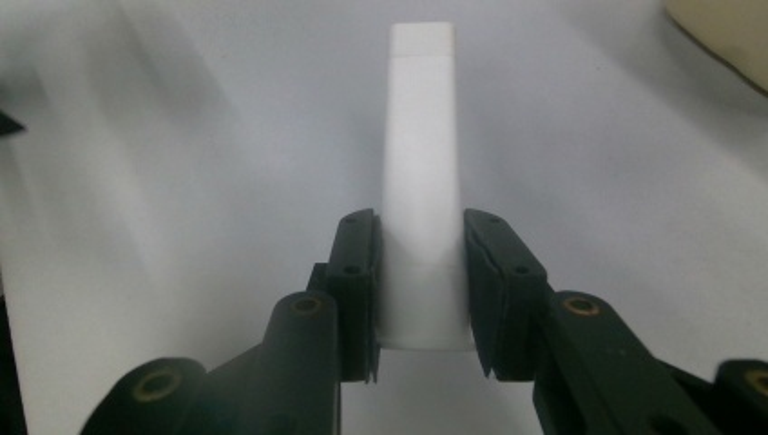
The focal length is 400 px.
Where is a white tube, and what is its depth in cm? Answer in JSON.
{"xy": [422, 321], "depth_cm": 7.8}
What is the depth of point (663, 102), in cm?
15.4
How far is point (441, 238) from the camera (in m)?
0.080
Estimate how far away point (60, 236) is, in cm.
18.1
